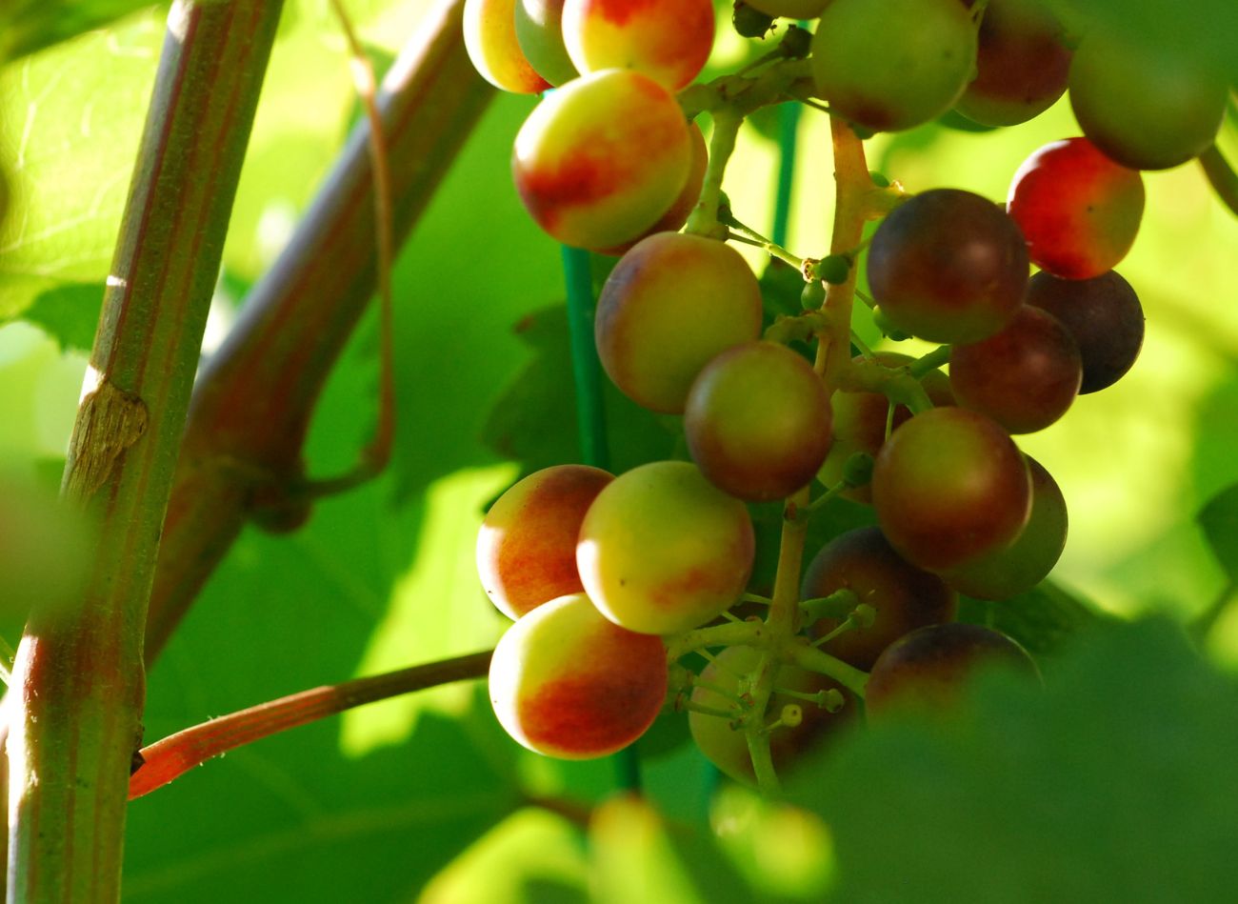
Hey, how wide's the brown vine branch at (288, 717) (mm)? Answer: 4
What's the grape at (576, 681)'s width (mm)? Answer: 17
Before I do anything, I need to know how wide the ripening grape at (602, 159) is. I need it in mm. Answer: 17
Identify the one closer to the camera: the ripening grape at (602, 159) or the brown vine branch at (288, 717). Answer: ripening grape
